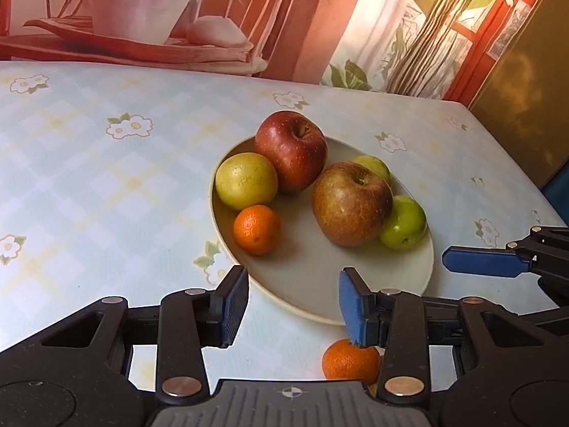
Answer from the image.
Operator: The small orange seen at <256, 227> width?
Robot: Looks like 3.4 cm.
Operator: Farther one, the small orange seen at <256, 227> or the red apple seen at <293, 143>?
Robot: The red apple, by depth.
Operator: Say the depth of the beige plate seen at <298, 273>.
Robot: That's 27.9 cm.
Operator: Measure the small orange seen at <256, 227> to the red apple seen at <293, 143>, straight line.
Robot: About 7.7 cm.
